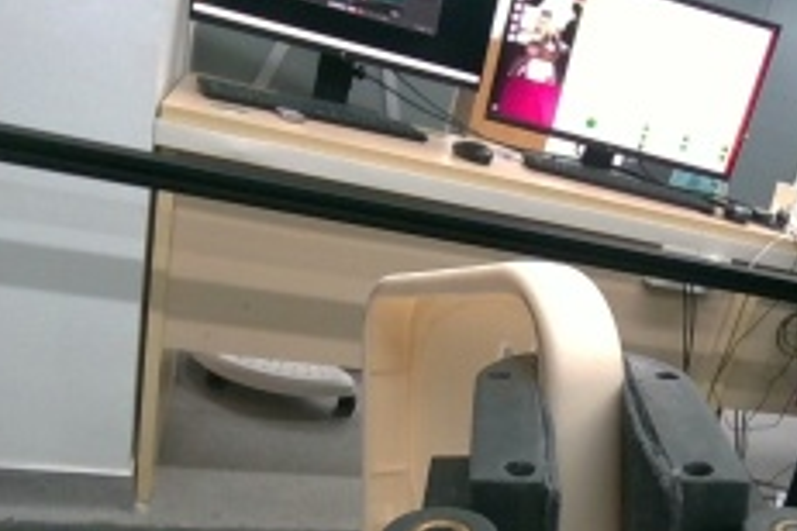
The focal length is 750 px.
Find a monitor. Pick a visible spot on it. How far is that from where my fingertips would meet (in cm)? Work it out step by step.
Where the fingertips would meet: at (566, 424), depth ≈ 11.4 cm
Monitor: at (629, 67), depth ≈ 169.1 cm
Forward = object depth − fingertip depth = 169.1 − 11.4 = 157.7 cm
Right of the fingertips ≈ 27.8 cm
Down from the fingertips ≈ -70.5 cm
Distance = √(forward² + right² + down²) = √(157.7² + 27.8² + (-70.5)²) = 175.0 cm
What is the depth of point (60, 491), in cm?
132.5
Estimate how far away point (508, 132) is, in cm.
174.4
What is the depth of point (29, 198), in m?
1.144
